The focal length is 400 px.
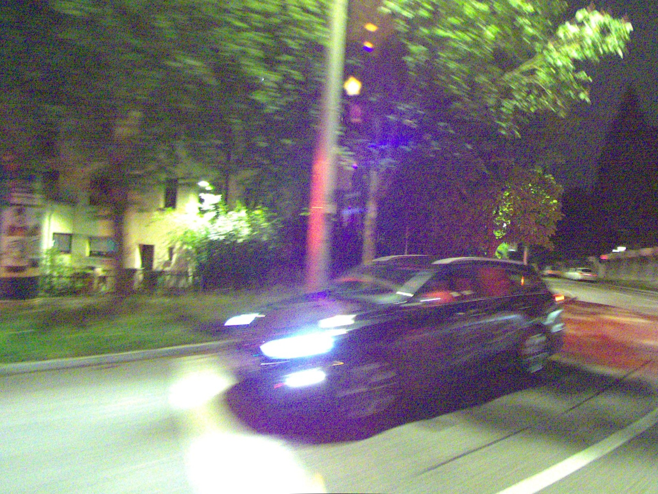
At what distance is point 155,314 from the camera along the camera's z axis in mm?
6142

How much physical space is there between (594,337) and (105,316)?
888 cm

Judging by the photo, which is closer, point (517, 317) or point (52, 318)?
point (517, 317)

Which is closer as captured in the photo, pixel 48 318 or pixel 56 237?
pixel 48 318

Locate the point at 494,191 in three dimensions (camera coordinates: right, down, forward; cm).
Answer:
(581, -186, 1404)

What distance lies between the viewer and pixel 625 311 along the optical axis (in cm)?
1165

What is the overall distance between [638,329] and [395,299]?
24.6 feet

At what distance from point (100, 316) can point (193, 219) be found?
411 inches

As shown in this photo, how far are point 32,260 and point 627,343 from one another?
14.5 meters

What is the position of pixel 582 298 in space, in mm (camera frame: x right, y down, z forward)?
(9758, 1890, 15215)

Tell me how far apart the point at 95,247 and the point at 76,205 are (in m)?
1.97

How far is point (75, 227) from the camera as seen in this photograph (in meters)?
18.4

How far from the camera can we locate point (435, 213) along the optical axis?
14.1 meters

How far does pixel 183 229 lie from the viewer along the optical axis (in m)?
16.0

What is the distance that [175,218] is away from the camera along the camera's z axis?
1637 centimetres

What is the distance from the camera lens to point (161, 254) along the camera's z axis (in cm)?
1660

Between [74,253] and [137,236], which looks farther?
[74,253]

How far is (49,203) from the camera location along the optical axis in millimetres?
17444

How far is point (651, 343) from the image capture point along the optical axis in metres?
6.92

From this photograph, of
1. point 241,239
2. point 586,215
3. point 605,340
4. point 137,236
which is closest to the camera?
point 605,340

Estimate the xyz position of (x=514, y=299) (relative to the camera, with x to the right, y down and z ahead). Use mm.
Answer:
(2249, 608, 4813)

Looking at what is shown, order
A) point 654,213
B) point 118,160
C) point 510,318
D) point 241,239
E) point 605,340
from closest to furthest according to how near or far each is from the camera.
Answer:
point 510,318, point 605,340, point 118,160, point 241,239, point 654,213

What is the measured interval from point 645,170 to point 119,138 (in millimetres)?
46355
